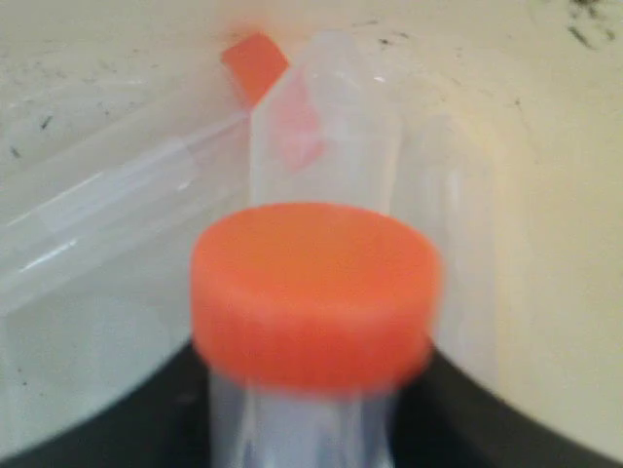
Input: 6 cm — is the spot at (110, 213) closer than that to the camera? Yes or no?
Output: no
Input: How far from the camera would you say the spot at (458, 347) is, in centimeters? Reply in plain English.
Output: The spot at (458, 347) sits about 14.9 cm away.
Input: Let me know the depth of the spot at (62, 108). Answer in centimeters. Reply in plain English.
Output: 12.9 cm from the camera.
